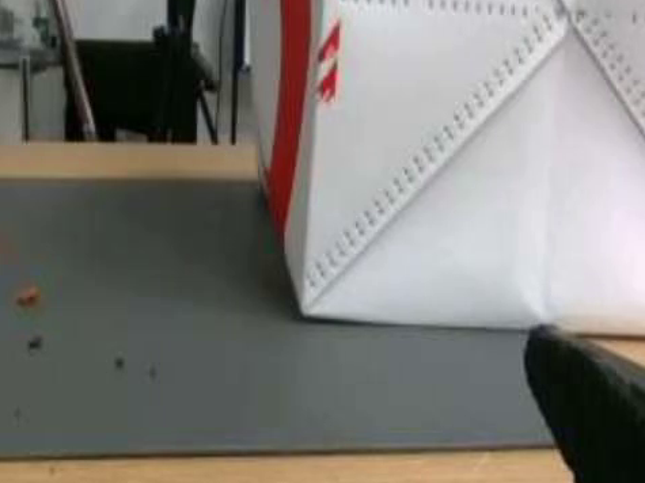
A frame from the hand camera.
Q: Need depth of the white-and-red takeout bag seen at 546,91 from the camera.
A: 0.270 m
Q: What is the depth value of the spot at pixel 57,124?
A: 2.444 m
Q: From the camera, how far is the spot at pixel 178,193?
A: 0.495 m
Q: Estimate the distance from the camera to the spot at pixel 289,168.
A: 0.300 m
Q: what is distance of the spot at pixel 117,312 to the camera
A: 0.262 m
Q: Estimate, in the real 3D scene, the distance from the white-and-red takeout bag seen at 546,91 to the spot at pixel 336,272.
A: 0.093 m
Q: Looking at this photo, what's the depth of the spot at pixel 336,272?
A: 0.266 m
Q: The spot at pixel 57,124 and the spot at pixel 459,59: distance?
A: 2.449 m
